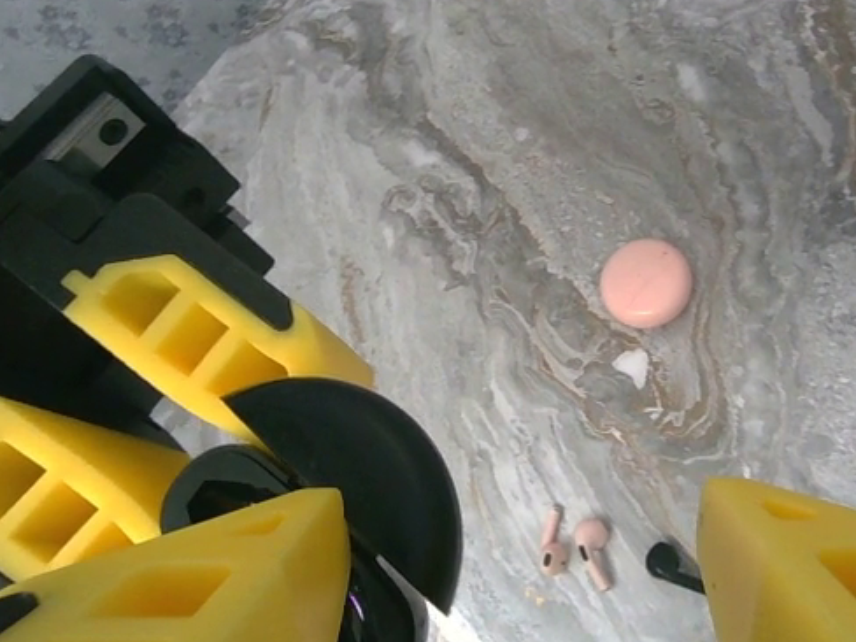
Viewing the camera frame correctly, on which side of the gripper is the pink disc, right or left? -> right
To bring the pink disc within the gripper's grasp, should the gripper travel toward the camera image's left side? -> no
Scanning the camera image from right to left, does the black earbud at (662,562) show up later than the gripper? -> no
